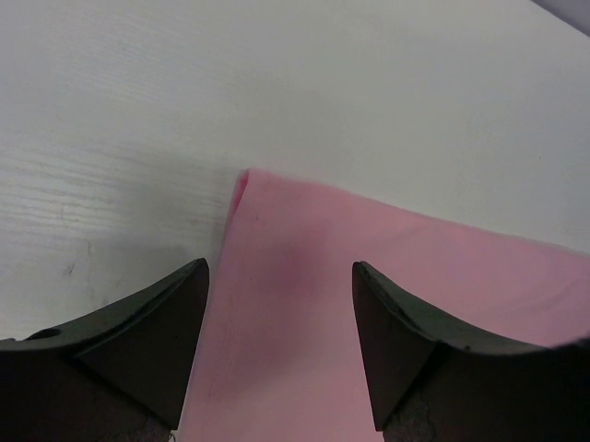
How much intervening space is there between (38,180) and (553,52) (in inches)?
14.03

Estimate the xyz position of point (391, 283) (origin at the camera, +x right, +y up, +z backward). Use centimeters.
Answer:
(3.1, -1.8, -11.5)

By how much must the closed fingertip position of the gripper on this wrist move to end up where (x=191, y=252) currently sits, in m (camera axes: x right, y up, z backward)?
(-0.047, 0.003, -0.036)

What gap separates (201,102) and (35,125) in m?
0.074

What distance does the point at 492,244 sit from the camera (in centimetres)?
26.2

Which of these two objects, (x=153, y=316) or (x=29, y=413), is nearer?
(x=29, y=413)

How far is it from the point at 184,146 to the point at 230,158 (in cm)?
2.4

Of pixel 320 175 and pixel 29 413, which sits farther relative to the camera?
pixel 320 175

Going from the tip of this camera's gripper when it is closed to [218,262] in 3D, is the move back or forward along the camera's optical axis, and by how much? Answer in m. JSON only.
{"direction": "forward", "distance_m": 0.041}

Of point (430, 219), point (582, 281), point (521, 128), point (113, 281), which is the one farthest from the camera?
point (582, 281)

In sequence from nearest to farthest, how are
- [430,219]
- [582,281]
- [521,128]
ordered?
1. [430,219]
2. [521,128]
3. [582,281]

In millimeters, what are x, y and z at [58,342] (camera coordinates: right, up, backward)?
(-43, -21, -65)

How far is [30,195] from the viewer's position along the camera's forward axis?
0.159 metres

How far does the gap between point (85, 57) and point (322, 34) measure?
124 mm

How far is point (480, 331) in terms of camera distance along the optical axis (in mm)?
79

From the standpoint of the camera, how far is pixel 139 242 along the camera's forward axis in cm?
17.6

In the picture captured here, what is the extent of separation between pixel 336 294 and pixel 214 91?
132 mm

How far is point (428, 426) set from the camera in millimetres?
69

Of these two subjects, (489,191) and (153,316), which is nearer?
(153,316)

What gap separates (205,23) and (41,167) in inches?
4.13

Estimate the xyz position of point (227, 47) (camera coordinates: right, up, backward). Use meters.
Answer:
(-0.034, 0.093, -0.187)

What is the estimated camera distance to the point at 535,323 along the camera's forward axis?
27.9 cm

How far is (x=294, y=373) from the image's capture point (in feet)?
0.685

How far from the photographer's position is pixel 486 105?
255mm

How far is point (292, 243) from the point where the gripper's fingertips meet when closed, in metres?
0.056

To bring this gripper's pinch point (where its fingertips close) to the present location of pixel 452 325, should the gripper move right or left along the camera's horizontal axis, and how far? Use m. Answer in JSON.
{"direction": "right", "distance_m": 0.041}

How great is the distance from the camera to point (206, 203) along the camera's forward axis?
187mm
